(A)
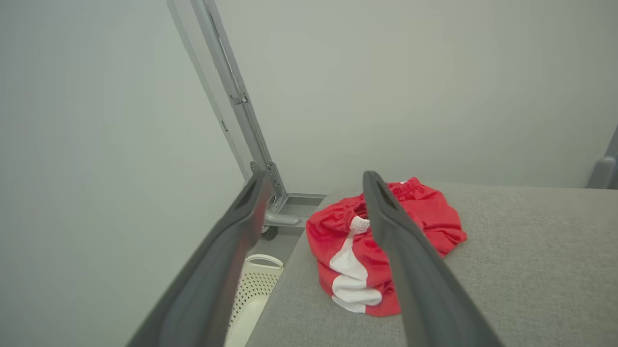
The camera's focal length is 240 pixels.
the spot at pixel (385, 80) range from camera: 559mm
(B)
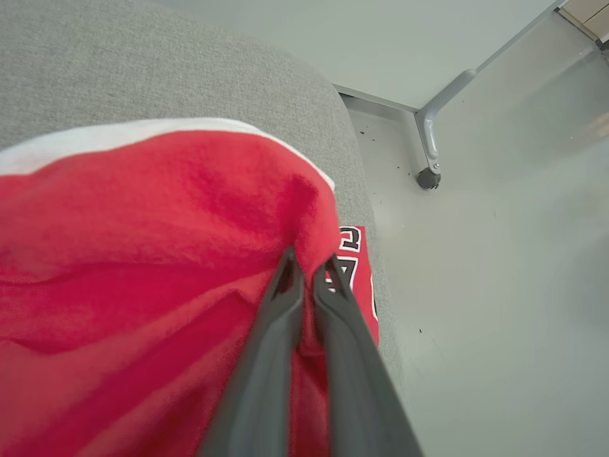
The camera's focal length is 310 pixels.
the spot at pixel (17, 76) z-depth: 165mm
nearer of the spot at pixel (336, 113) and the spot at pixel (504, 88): the spot at pixel (336, 113)
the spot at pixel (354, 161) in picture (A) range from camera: 694mm
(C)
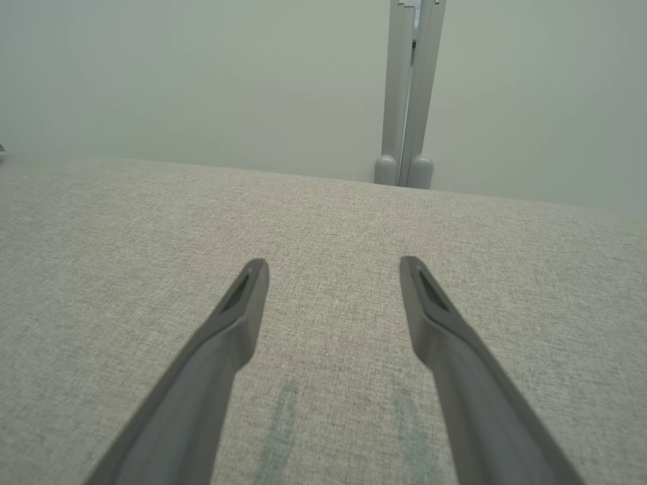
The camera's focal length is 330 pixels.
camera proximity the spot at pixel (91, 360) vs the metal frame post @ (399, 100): the spot at pixel (91, 360)
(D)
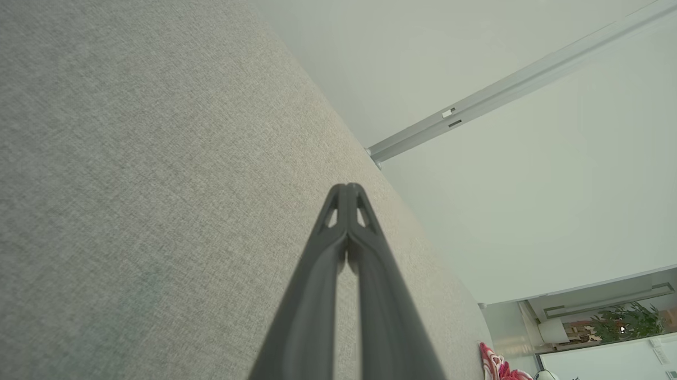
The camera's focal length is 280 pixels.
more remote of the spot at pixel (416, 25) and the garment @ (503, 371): the spot at pixel (416, 25)
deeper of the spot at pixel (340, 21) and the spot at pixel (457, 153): the spot at pixel (457, 153)
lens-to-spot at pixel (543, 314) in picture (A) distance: 217mm
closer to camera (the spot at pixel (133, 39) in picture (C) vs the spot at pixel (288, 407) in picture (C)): the spot at pixel (288, 407) in picture (C)
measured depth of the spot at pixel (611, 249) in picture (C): 212mm
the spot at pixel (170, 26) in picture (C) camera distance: 511mm
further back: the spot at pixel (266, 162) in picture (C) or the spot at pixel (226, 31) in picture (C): the spot at pixel (266, 162) in picture (C)
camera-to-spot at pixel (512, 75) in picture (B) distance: 1581mm
